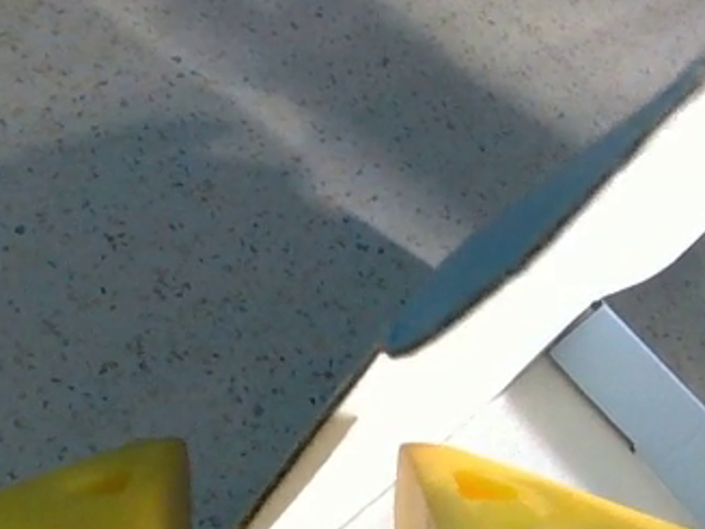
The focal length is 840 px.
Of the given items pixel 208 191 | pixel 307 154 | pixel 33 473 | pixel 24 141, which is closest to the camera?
pixel 33 473

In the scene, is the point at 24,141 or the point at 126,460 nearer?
the point at 126,460

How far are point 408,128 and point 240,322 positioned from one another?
0.142 metres

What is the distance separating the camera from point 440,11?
447 mm

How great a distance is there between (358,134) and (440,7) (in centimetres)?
13.8

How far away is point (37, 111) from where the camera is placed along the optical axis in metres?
0.278

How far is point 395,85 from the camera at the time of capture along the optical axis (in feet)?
1.262

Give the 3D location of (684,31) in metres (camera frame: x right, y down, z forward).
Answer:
(0.228, -0.161, 0.584)

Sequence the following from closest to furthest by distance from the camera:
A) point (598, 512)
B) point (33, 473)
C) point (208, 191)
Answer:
point (598, 512)
point (33, 473)
point (208, 191)

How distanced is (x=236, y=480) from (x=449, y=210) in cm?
15.6

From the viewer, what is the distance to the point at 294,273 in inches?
11.36

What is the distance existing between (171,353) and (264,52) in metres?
0.159

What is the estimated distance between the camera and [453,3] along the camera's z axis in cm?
45.8

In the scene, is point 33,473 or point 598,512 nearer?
point 598,512

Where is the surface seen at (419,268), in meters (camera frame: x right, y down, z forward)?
(0.024, 0.001, 0.318)

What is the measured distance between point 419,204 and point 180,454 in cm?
26.2

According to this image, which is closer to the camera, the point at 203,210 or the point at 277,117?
the point at 203,210

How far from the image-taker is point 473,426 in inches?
11.19

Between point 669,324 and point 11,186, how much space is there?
27.0 centimetres

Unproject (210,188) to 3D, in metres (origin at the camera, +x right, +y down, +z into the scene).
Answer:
(-0.050, -0.027, 0.294)

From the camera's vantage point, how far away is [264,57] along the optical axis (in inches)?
13.92

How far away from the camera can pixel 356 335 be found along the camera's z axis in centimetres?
28.5

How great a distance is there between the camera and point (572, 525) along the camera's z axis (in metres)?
0.074
